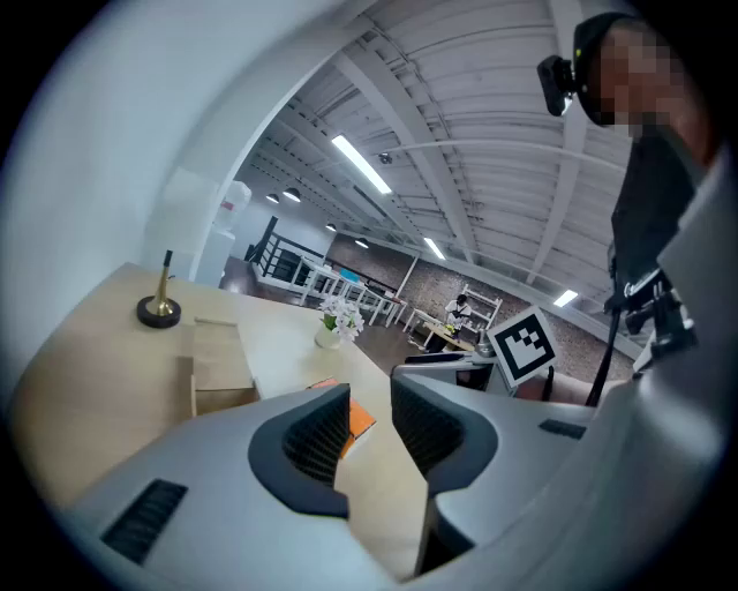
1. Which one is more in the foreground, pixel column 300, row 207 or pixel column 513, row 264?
Pixel column 513, row 264 is closer to the camera.
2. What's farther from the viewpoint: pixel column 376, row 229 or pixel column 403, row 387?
pixel column 376, row 229
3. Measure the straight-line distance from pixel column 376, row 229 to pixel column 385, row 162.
My estimate is 3.01 meters.
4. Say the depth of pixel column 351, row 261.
Roughly 5.06 meters.
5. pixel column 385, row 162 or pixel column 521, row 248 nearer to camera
Pixel column 385, row 162, by the look of it.
